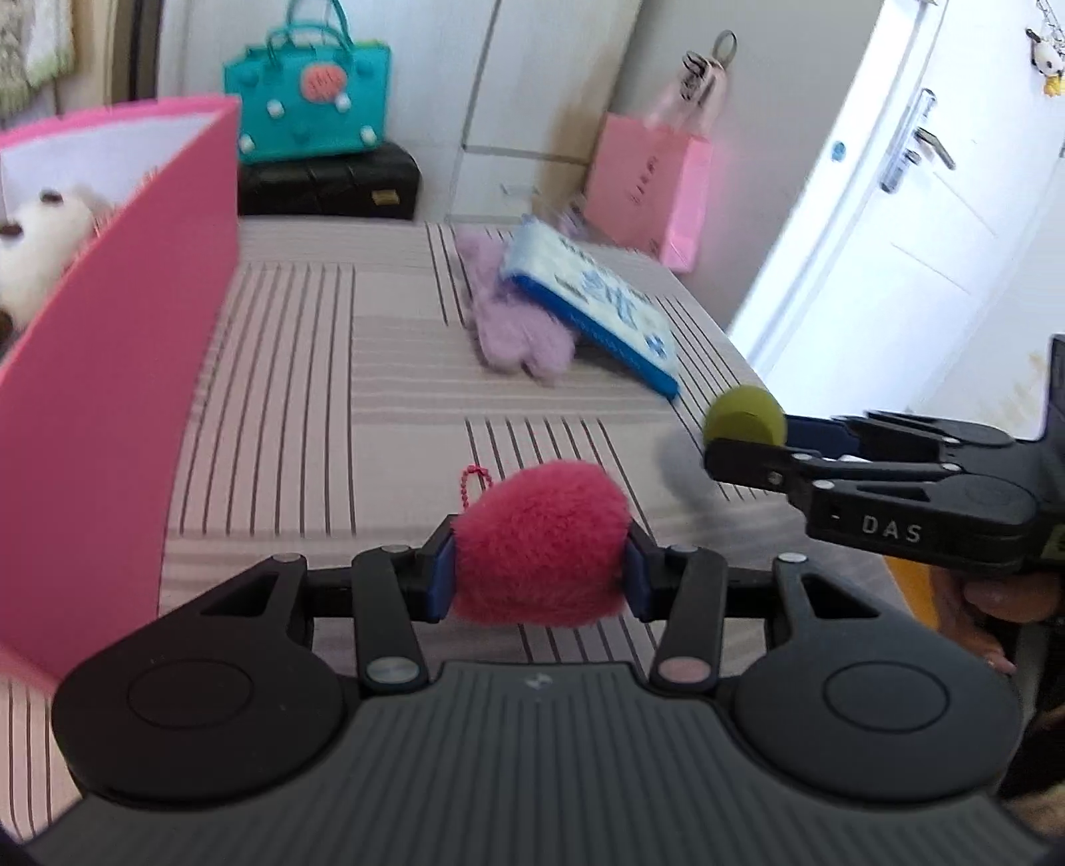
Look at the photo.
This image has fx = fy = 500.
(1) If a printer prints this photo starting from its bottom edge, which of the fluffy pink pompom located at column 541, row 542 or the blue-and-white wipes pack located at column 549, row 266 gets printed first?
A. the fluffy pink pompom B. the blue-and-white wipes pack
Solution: A. the fluffy pink pompom
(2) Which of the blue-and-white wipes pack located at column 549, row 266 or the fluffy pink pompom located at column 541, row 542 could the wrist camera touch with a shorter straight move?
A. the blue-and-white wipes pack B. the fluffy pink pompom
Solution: B. the fluffy pink pompom
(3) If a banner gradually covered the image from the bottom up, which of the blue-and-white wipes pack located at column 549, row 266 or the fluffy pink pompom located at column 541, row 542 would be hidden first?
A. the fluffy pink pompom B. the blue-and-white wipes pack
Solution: A. the fluffy pink pompom
